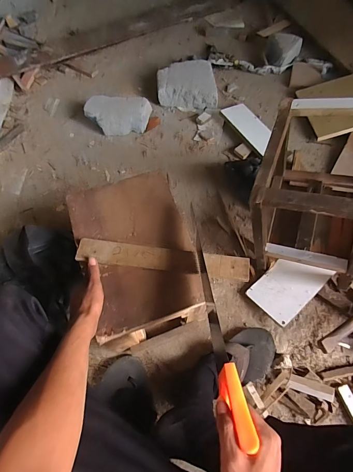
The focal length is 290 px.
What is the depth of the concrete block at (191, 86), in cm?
105.2
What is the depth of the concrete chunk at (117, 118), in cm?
99.1
